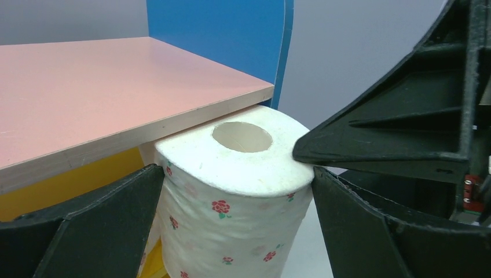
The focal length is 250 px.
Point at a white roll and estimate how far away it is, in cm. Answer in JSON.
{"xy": [235, 196], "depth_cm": 12.0}
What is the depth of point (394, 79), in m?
0.131
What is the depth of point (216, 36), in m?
0.234
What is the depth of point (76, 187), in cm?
26.2
